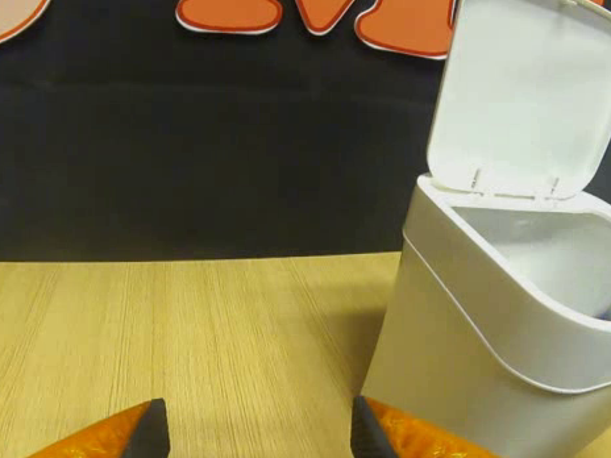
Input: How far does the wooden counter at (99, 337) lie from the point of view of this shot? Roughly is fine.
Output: 48 centimetres
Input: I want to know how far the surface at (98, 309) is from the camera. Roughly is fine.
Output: 52 centimetres
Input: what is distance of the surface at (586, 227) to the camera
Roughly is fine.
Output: 36 centimetres
